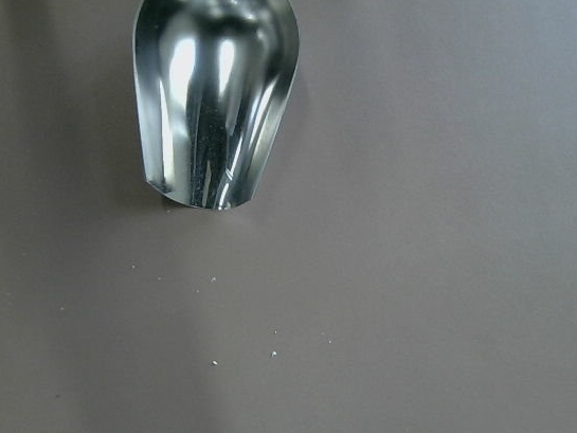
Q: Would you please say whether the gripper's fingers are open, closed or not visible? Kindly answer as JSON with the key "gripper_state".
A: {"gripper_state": "not visible"}
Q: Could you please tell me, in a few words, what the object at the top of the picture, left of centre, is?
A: A shiny metal scoop
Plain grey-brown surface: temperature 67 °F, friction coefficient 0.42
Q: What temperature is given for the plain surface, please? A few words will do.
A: 67 °F
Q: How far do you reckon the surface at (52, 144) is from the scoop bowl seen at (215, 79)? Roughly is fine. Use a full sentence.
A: The surface at (52, 144) and the scoop bowl seen at (215, 79) sit about 118 mm from each other.
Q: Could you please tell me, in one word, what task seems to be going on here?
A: Scooping
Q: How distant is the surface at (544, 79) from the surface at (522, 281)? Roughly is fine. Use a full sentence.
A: A straight line from the surface at (522, 281) to the surface at (544, 79) would be 135 mm long.
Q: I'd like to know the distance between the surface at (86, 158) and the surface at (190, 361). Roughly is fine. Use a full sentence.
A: The Euclidean distance from the surface at (86, 158) to the surface at (190, 361) measures 150 mm.
